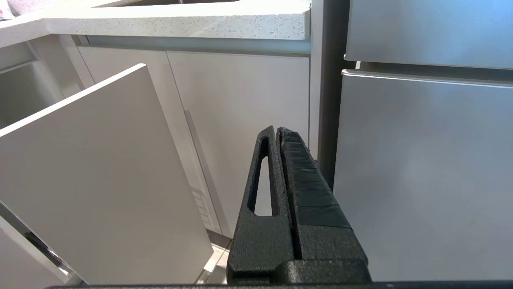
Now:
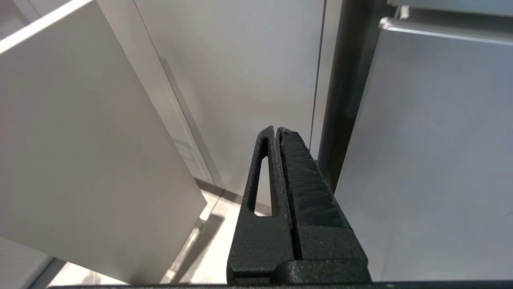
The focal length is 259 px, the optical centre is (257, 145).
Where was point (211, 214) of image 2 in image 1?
[216, 266]
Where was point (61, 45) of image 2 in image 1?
[118, 96]
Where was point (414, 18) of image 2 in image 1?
[366, 69]
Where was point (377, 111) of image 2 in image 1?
[353, 137]
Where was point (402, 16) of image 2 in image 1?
[356, 67]
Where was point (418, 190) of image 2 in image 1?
[398, 207]
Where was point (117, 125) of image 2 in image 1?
[146, 162]
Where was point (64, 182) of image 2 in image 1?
[99, 205]
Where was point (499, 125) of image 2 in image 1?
[438, 139]
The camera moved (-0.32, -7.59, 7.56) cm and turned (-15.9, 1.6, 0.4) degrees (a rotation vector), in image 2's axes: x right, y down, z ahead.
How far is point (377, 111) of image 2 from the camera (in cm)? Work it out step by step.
Match in image 1: (353, 137)
Lens distortion: small
Corrected for the turn = (353, 137) rotated by (15.9, -1.6, -0.4) degrees = (349, 62)
Disparity in y = 62 - 111 = -49 px
Pixels from centre = 62 - 145 = -83 px
Depth = (focal length * move down - pixels from centre * move ahead) / disparity = (259 * (-7.59) - (-83) * 7.56) / (-49) = (-1965.81 - (-627.48)) / (-49) = -1338.33 / (-49) = 27.3 cm
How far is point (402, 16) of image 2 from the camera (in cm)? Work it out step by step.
Match in image 1: (356, 67)
Lens distortion: small
Corrected for the turn = (356, 67) rotated by (15.9, -1.6, -0.4) degrees = (360, -20)
Disparity in x = 360 - 402 = -42 px
Pixels from centre = 360 - 257 = 103 px
Depth = (focal length * move right - pixels from centre * move ahead) / disparity = (259 * (-0.32) - 103 * 7.56) / (-42) = (-82.88 - 778.68) / (-42) = -861.56 / (-42) = 20.5 cm
